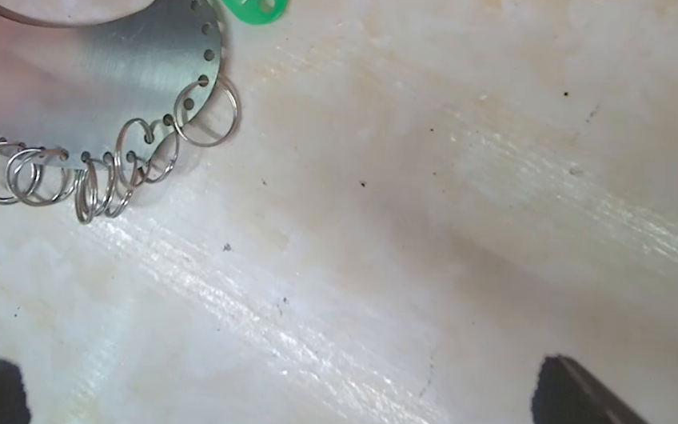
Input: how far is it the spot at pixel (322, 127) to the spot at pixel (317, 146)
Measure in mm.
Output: 7 mm.
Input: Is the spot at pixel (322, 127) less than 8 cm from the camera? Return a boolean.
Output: False
